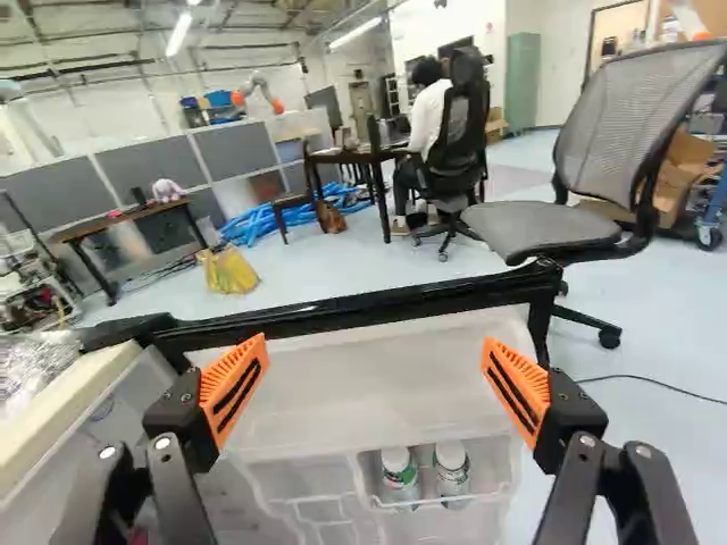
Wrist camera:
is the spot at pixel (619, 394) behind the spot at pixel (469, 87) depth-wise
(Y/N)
N
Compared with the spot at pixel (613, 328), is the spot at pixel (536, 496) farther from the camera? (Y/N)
N
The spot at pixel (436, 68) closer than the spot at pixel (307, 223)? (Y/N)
Y
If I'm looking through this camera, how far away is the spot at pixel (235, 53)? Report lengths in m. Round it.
Somewhere near 6.1 m.
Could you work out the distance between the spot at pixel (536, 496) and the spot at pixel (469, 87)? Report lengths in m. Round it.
My estimate is 1.9 m.
